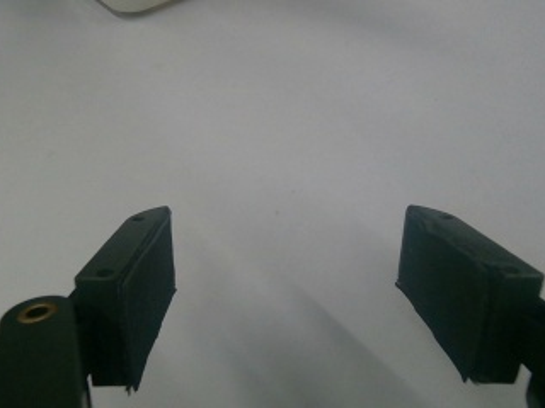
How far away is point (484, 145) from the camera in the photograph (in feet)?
0.589

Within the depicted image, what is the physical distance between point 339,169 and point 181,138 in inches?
3.17

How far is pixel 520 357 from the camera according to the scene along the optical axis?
0.228 ft

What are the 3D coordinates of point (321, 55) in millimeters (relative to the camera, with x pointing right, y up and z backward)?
(30, 93, -232)

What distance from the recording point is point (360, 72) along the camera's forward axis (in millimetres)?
219

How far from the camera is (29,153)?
0.596 ft

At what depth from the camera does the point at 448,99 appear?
7.95 inches

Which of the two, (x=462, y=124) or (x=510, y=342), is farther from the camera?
(x=462, y=124)

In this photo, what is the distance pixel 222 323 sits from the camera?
128mm

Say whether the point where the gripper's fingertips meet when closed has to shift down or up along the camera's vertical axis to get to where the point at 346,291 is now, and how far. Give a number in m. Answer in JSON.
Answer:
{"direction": "down", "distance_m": 0.025}

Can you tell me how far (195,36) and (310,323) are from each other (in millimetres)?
208

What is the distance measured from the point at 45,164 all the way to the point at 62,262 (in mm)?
62

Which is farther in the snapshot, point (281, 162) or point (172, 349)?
point (281, 162)

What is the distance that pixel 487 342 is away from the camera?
0.231ft

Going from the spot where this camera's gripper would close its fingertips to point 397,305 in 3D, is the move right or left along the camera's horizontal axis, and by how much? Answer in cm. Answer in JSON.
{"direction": "right", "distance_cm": 4.0}

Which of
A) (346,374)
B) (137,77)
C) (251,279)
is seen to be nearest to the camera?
(346,374)

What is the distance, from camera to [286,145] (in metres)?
0.182

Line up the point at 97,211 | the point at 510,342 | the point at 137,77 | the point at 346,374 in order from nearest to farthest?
the point at 510,342 → the point at 346,374 → the point at 97,211 → the point at 137,77

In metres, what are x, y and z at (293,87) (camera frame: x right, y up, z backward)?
(0.012, 0.066, -0.211)

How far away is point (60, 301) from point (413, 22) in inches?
10.66

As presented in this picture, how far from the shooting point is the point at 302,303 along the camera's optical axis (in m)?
0.132

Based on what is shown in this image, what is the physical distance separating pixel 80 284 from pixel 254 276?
0.262 feet

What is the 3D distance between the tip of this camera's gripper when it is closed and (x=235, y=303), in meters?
0.039

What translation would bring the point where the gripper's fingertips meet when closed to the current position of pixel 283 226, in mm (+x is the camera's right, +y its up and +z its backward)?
(1, -3, -40)

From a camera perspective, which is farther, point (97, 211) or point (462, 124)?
point (462, 124)

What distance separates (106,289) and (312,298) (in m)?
0.084

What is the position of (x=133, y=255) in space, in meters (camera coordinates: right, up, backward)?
(-0.028, -0.010, -0.073)
